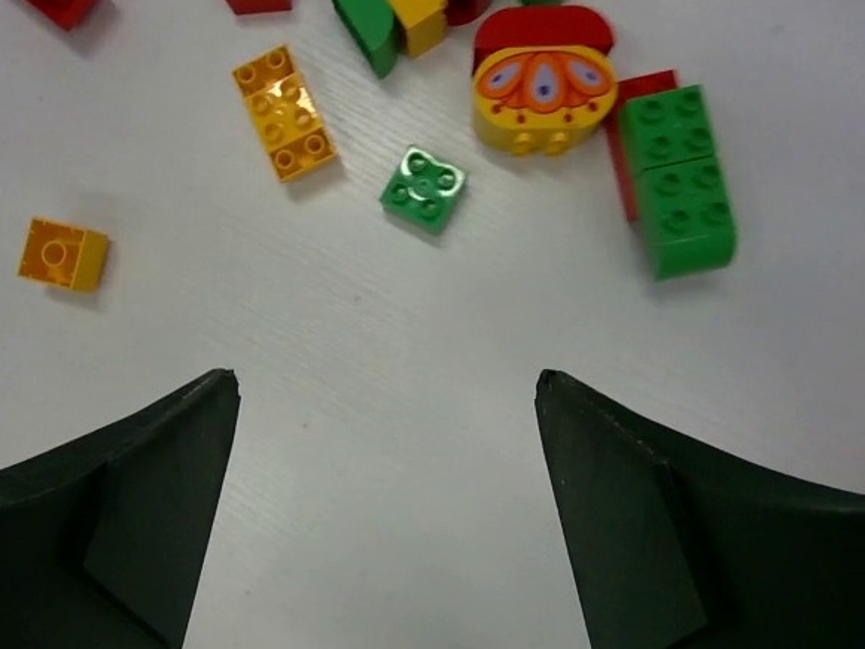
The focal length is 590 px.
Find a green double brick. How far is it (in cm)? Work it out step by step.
Position in the image: (688, 225)
Edges: (660, 94), (697, 271)
Span in pixels = √((697 − 660)² + (271 − 94)²) = 181 px
True span ≈ 7.8 cm
Distance from the camera = focal length × true span / span in pixels = 590 × 7.8 / 181 = 25.4 cm
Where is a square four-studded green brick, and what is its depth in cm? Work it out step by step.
Position in the image: (426, 185)
Edges: (393, 174), (455, 205)
Span in pixels = √((455 − 393)² + (205 − 174)²) = 69 px
True span ≈ 3.2 cm
Distance from the camera = focal length × true span / span in pixels = 590 × 3.2 / 69 = 27.4 cm
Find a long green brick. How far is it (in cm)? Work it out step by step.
Position in the image: (364, 9)
Edges: (348, 27), (388, 2)
Span in pixels = √((388 − 348)² + (27 − 2)²) = 47 px
True span ≈ 2.2 cm
Distance from the camera = focal length × true span / span in pixels = 590 × 2.2 / 47 = 27.6 cm
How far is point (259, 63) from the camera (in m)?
0.289
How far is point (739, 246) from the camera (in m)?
0.277
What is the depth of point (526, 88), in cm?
26.1
